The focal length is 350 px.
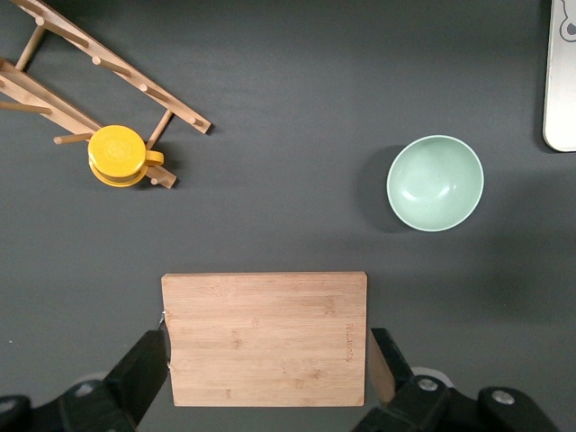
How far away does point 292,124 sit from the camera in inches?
20.82

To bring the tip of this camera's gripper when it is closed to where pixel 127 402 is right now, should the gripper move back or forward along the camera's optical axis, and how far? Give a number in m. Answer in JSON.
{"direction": "back", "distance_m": 0.049}

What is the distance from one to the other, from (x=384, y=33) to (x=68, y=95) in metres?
0.48

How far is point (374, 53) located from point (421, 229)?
26.5 cm

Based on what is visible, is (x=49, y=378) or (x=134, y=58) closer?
(x=134, y=58)

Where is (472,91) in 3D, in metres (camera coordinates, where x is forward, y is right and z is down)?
(0.515, 0.271, -0.191)

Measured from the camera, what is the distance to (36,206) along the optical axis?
0.56 meters

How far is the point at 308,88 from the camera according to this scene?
51.9 centimetres

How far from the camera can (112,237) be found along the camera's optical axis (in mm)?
566

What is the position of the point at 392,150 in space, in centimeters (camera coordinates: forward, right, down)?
(53.2, 15.6, -10.5)

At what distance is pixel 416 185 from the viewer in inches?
20.84

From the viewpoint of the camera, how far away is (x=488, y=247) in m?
0.56

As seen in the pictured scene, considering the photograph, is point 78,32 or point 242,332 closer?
point 78,32

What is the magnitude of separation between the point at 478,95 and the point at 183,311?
57.0 cm

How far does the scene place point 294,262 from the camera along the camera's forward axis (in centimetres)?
56.7

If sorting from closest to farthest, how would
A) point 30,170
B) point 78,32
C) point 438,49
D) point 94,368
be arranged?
point 78,32, point 438,49, point 30,170, point 94,368

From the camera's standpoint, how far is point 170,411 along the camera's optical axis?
2.038ft

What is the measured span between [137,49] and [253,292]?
1.348 feet

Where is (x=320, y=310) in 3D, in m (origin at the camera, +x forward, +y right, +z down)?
(0.566, 0.049, 0.148)

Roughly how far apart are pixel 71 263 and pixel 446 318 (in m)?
0.63

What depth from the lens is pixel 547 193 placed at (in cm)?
54.0

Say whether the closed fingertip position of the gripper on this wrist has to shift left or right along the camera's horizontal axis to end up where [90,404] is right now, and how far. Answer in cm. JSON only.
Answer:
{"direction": "left", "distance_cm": 4.6}

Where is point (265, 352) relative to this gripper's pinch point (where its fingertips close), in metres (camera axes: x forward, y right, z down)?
(0.418, -0.033, 0.160)

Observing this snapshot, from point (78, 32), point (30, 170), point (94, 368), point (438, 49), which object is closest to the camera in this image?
point (78, 32)

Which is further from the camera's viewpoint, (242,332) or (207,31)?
(242,332)

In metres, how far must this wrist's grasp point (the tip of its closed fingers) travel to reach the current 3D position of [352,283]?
0.41

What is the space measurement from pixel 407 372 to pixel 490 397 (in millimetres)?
25
